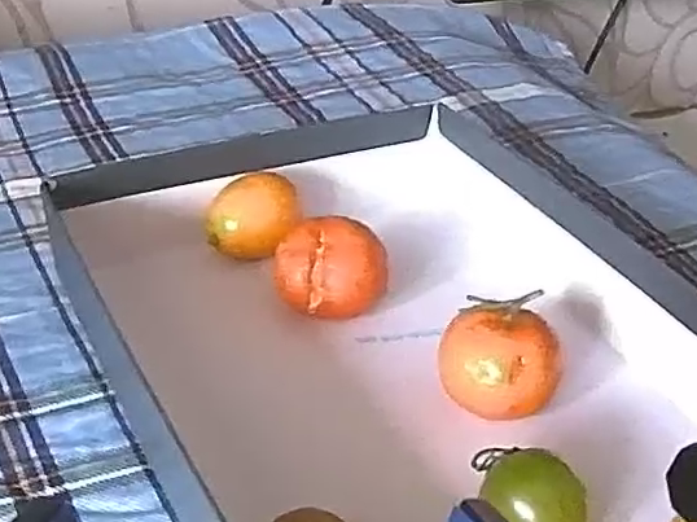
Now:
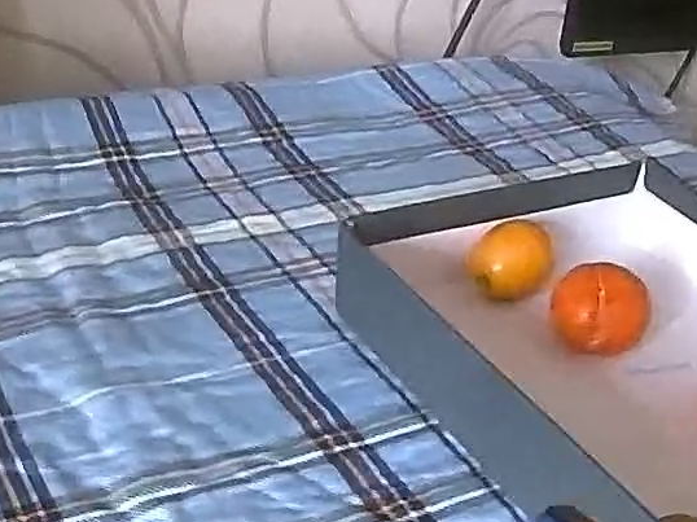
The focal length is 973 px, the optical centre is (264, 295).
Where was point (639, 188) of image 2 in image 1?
[432, 133]
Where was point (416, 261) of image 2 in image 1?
[135, 221]
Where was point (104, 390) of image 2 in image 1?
out of view
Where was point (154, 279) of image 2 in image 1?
out of view
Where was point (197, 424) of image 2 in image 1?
out of view
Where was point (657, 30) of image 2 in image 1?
out of view
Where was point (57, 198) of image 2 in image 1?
out of view
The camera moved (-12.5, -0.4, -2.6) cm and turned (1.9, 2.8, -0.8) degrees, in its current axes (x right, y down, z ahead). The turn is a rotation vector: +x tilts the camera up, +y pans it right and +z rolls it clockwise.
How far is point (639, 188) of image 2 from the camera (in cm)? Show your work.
Same point in image 1: (432, 133)
Lens distortion: too large to triangulate
Estimated depth ~ 43.4 cm
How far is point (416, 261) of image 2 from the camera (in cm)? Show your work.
Same point in image 1: (135, 221)
Lens distortion: small
Without the rotation = (135, 221) rotated by (-1.9, -2.8, 0.8) degrees = (87, 251)
Disparity in x = 87 - 416 = -329 px
Pixels from centre = 87 - 264 = -177 px
Depth = (focal length * move right - pixels from centre * move ahead) / disparity = (973 * (-12.5) - (-177) * (-2.6)) / (-329) = (-12162.5 - 460.2) / (-329) = -12622.7 / (-329) = 38.4 cm
